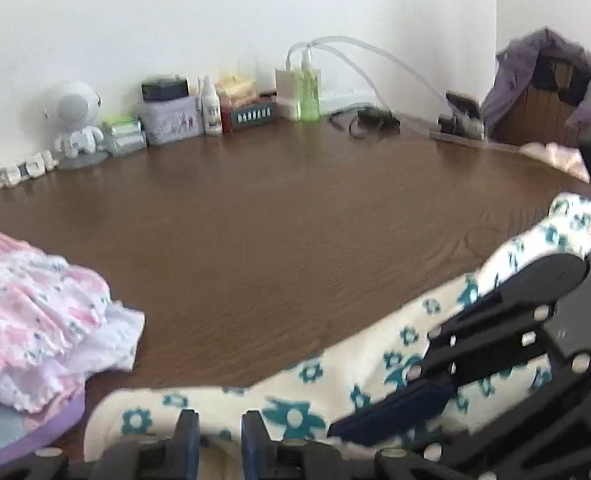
Looking at this photo, what's the depth of the spot at pixel (203, 66)?
approximately 77.5 centimetres

Between the spot at pixel (7, 248) and the spot at pixel (417, 5), which is at greater depth?
the spot at pixel (417, 5)

Give the 3D distance separating the spot at pixel (196, 140) and the spot at pixel (203, 66).
approximately 17.5 centimetres

